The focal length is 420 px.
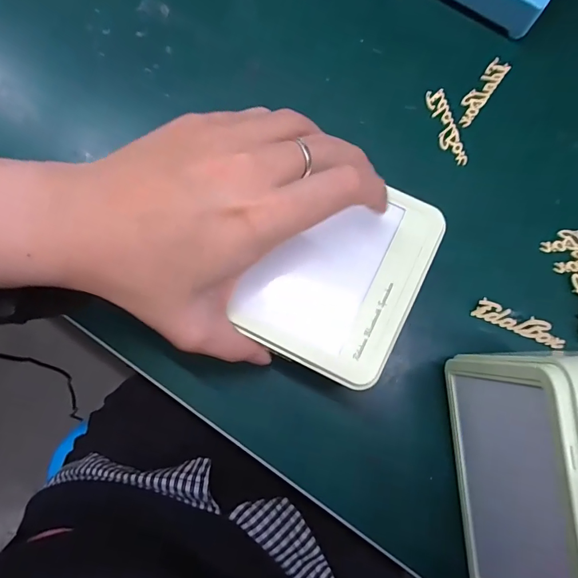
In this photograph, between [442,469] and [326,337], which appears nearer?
[326,337]

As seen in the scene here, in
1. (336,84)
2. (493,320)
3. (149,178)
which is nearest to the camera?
(149,178)

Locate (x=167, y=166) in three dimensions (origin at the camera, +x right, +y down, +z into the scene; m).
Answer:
(-0.050, -0.050, 0.172)

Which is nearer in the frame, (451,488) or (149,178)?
(149,178)

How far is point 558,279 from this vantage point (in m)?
0.26

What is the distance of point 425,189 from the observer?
0.908ft

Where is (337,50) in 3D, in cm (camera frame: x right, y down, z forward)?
(3.5, -16.9, 29.6)

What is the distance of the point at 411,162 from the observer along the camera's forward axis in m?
0.28

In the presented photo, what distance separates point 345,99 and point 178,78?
117 millimetres

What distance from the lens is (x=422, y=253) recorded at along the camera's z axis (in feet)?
0.70

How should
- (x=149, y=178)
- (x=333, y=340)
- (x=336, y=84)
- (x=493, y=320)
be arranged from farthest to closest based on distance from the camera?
(x=336, y=84) → (x=493, y=320) → (x=333, y=340) → (x=149, y=178)

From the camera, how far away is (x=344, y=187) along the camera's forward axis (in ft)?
0.56

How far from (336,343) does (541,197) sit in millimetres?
182

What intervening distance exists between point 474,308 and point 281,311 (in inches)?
5.11

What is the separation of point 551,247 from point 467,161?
77 mm

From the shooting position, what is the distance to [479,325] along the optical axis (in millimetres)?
260

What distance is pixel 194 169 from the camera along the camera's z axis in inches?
6.80

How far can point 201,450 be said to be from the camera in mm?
329

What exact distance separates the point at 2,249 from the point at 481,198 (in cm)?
26.6

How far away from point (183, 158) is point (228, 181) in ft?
0.07

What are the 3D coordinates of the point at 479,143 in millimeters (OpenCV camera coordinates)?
(128, -98, 281)

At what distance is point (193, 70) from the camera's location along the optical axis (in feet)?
0.96

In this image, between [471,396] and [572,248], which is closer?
[471,396]
